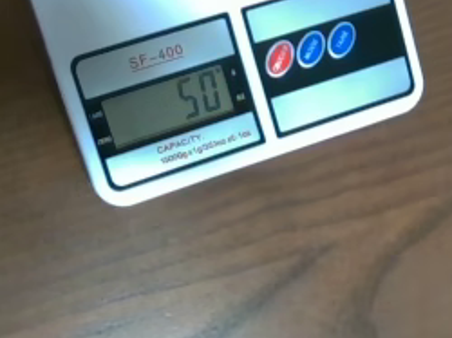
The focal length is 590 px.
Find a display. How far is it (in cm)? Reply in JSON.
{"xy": [185, 102], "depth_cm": 23.8}
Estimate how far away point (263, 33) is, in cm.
24.2
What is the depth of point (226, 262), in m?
0.26
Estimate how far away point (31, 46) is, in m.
0.25
